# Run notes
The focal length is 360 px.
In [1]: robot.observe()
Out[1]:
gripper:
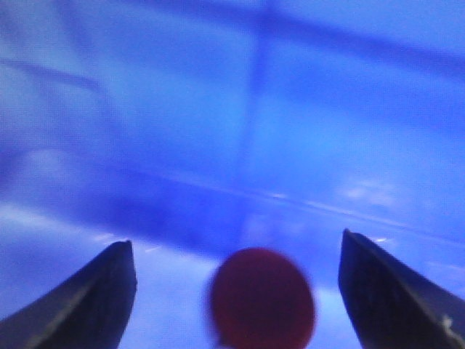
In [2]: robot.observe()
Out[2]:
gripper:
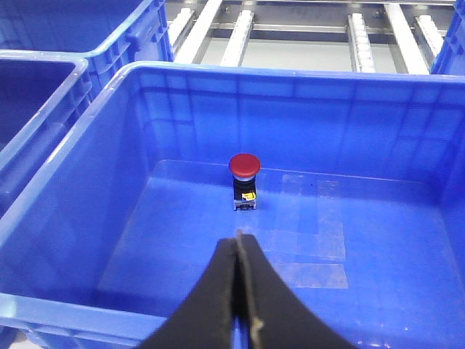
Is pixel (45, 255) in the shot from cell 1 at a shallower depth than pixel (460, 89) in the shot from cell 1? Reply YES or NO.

NO

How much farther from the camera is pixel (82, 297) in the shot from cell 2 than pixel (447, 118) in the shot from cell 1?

9.8 inches

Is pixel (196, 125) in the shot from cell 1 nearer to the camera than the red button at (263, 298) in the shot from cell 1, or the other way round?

the red button at (263, 298) in the shot from cell 1

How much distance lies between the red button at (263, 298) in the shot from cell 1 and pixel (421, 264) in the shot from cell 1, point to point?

around 5.2 inches

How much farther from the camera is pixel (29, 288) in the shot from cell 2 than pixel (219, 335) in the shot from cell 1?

7.0 inches

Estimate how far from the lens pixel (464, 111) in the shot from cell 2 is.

around 16.4 inches

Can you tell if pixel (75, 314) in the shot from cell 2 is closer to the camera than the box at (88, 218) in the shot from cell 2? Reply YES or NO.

YES

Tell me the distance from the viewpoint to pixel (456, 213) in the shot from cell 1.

around 7.2 inches

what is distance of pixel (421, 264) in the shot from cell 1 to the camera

around 8.2 inches

